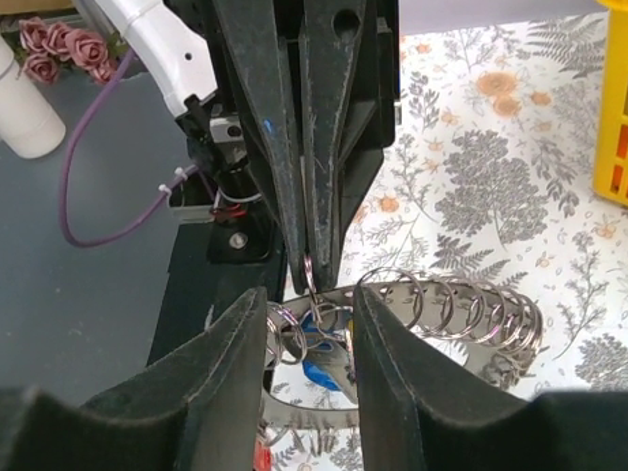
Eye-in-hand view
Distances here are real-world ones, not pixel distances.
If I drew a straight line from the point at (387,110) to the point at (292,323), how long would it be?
0.090 m
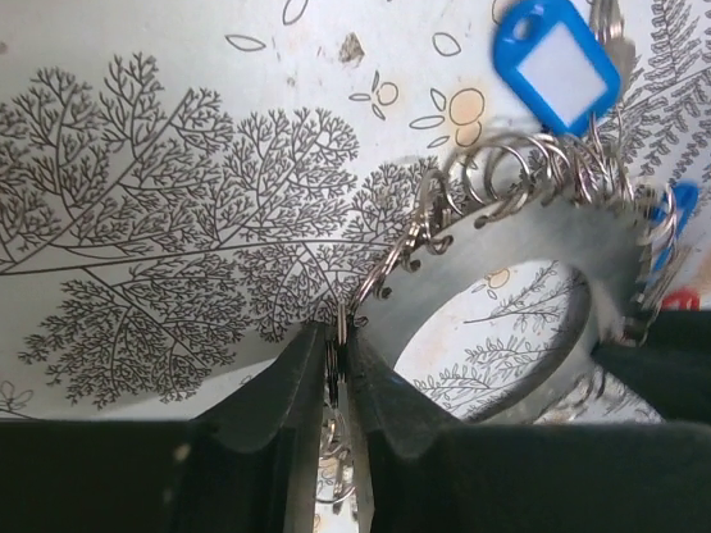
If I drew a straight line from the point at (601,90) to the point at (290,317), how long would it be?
0.112 m
